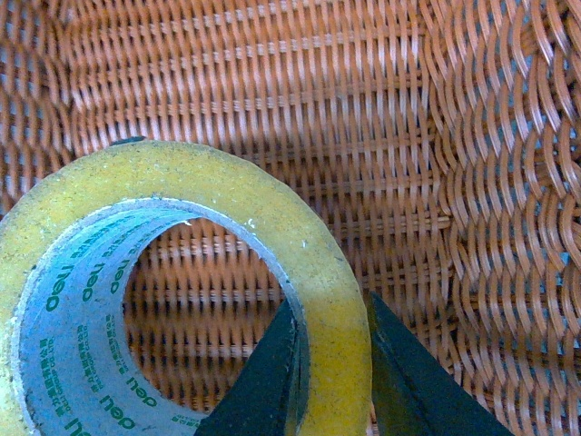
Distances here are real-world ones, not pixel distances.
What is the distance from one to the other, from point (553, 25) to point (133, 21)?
0.568ft

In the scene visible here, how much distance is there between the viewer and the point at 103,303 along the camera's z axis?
13.2cm

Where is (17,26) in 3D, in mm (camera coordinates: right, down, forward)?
(-124, -88, 162)

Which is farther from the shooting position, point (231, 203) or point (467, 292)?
point (467, 292)

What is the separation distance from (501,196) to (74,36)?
8.09 inches

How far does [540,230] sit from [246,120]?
0.402 feet

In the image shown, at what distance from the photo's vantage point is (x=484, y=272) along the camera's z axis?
0.445 ft

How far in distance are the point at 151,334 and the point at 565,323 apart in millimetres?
159

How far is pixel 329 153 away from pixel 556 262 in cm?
9.2

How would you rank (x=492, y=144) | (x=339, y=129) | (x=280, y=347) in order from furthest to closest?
1. (x=339, y=129)
2. (x=492, y=144)
3. (x=280, y=347)

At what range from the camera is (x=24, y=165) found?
0.515 ft

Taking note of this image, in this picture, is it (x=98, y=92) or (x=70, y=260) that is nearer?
(x=70, y=260)

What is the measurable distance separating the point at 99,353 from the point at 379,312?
0.318 ft

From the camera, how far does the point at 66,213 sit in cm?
8.7

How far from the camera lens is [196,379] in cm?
16.0

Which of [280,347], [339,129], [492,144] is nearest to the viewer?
[280,347]

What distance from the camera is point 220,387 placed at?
15.9cm

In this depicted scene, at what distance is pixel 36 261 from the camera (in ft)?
0.284

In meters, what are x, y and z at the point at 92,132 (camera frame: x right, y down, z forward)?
(-0.096, -0.043, 0.172)

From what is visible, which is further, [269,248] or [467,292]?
[467,292]

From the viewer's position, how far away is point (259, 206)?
0.086 m

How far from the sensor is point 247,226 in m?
0.086

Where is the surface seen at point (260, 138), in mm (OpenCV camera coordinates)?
(-14, -38, 164)
